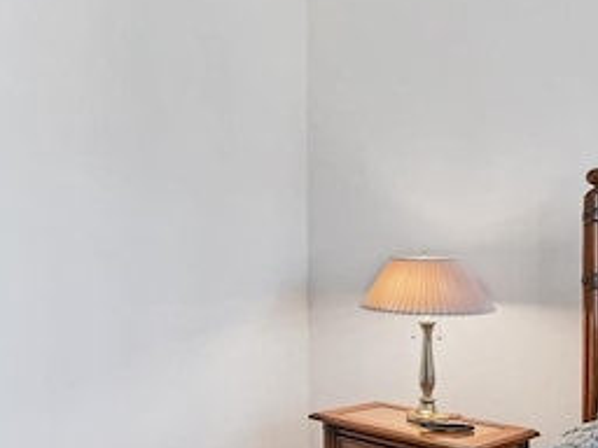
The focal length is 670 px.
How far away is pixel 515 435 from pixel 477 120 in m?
1.28

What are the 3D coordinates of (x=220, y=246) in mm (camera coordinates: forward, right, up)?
(3138, -380, -107)

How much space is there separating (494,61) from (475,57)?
0.28 ft

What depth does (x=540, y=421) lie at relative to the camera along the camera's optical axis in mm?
2856

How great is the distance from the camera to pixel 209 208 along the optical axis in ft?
10.2

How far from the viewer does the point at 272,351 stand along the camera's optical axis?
11.0ft

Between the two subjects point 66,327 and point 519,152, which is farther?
point 519,152

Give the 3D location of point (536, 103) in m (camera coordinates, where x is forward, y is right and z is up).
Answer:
(2.93, 0.86, 0.45)

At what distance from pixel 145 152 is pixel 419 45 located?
1.32 metres

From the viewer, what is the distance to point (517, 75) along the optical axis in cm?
298

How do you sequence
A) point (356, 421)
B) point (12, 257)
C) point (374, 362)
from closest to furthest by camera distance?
point (12, 257) < point (356, 421) < point (374, 362)

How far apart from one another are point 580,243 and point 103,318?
1.81m

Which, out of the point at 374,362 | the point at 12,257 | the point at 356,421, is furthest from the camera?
the point at 374,362

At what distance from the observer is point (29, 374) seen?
230 cm

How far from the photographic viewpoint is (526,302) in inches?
115

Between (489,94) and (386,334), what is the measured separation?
112 cm

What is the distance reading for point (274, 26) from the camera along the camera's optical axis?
3.53 meters

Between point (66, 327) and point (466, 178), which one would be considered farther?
point (466, 178)

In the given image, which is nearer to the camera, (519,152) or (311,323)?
(519,152)

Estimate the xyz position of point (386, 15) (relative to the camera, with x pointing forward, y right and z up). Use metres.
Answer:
(3.40, 0.36, 0.96)

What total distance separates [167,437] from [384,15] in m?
2.20

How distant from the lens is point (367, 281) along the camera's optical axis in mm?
3357

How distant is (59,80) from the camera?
98.2 inches
